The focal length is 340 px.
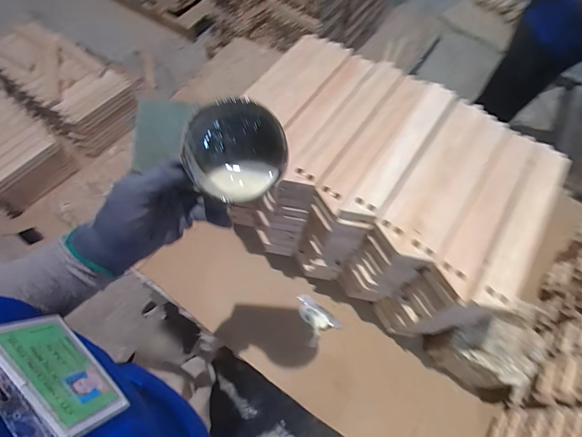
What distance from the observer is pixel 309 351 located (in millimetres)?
633

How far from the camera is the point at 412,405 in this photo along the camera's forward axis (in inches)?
23.86

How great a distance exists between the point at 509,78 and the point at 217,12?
1581 mm

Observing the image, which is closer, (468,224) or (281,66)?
(468,224)

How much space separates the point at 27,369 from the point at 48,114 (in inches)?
74.05

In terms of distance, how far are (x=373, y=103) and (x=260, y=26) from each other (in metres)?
1.718

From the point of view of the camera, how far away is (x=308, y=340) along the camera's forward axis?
63.9 cm

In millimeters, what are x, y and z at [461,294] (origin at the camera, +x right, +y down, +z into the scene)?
(206, 92, 416)

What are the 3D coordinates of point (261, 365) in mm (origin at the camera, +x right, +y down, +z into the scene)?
(-54, 266, 621)

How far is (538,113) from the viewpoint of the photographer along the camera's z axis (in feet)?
6.251

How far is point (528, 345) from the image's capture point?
0.525 meters

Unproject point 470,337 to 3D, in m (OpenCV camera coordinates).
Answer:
(0.283, 0.187, 0.541)

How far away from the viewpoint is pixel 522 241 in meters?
0.445

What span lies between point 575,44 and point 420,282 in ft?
3.203

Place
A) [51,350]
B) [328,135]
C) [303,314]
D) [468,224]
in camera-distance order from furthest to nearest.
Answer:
[303,314]
[328,135]
[468,224]
[51,350]

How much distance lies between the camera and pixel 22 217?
5.017ft

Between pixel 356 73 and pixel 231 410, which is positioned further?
pixel 231 410

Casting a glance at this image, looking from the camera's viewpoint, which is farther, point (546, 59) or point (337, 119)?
point (546, 59)

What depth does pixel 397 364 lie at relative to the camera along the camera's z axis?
2.076ft

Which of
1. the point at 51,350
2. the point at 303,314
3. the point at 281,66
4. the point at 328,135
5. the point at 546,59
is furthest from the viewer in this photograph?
the point at 546,59

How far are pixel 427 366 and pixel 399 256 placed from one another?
0.318 m

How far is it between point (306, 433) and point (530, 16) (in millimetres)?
1576

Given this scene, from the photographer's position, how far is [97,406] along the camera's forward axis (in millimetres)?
249
